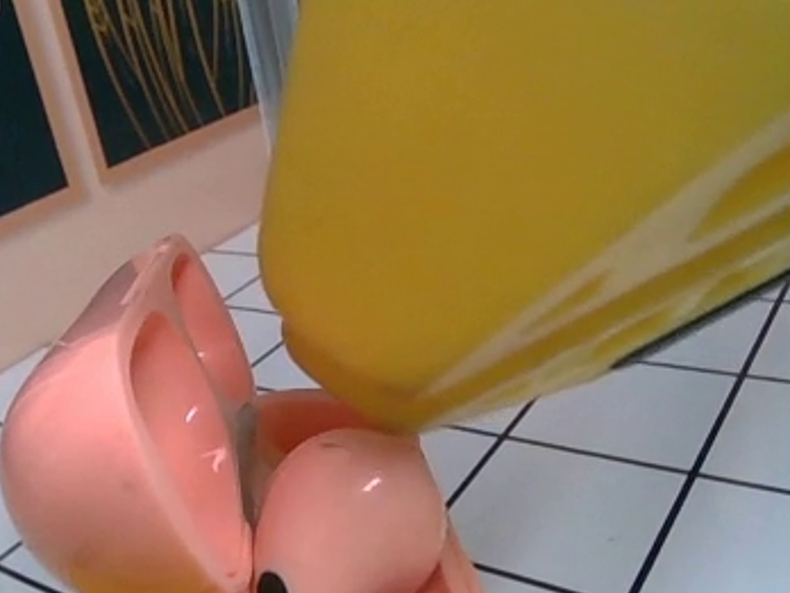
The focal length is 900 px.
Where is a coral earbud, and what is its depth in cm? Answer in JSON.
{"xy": [353, 514], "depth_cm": 6.5}
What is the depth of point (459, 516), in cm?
43.8
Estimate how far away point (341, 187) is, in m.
0.056
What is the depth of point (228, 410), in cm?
8.8
